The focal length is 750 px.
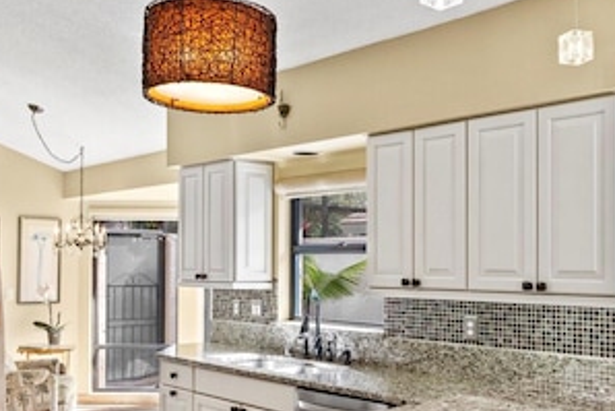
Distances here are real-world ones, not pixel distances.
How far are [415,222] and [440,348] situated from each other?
693 millimetres

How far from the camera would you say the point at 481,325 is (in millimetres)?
3688

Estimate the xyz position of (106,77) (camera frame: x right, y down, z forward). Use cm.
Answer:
(-136, -86, 519)

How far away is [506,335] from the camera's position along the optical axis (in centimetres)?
357

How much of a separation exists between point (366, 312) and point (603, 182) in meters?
1.87

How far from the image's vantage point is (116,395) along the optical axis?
7.90m

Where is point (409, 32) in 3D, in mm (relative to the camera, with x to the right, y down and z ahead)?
(508, -851, 3725)

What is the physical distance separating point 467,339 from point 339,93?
1488 mm

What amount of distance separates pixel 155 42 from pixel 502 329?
2.31 meters

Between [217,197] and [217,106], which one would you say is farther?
[217,197]

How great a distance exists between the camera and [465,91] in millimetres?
3477

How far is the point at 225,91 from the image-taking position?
2.38 metres

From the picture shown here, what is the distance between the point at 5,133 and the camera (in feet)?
24.0

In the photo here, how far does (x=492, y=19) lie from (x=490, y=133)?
51 cm

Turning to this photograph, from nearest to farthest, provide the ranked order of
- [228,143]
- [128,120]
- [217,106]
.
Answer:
[217,106], [228,143], [128,120]

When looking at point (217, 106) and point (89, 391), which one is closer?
point (217, 106)

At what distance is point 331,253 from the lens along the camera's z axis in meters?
4.82

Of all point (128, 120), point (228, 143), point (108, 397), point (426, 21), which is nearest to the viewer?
point (426, 21)

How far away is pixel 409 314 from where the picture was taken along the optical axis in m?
4.04

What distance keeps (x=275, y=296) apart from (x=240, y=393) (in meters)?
1.12

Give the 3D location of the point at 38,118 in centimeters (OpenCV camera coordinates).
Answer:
(-231, -74, 657)

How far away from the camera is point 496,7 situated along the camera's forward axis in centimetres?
336

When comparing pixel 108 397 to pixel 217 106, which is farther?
pixel 108 397
